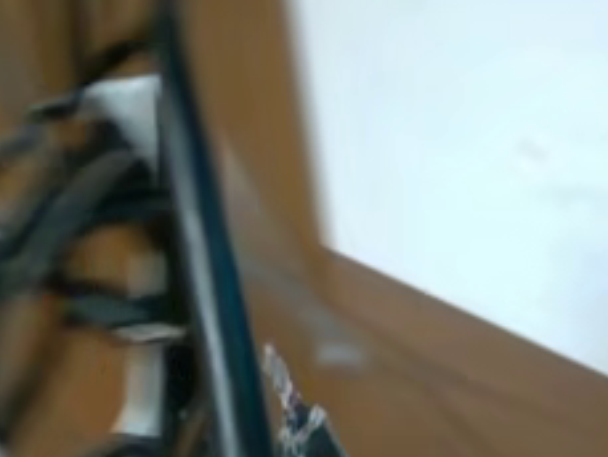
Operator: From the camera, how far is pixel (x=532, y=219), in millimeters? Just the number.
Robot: 695
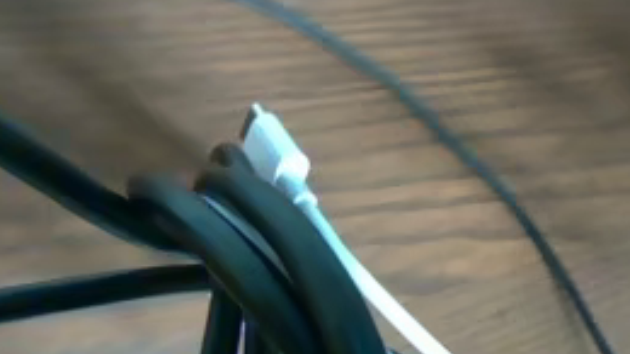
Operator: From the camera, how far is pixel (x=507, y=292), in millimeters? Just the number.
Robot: 336
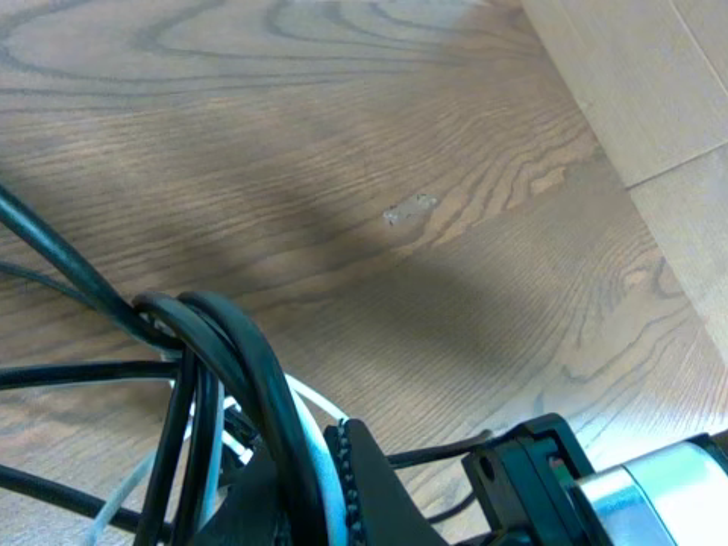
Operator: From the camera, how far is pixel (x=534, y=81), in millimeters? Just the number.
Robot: 778
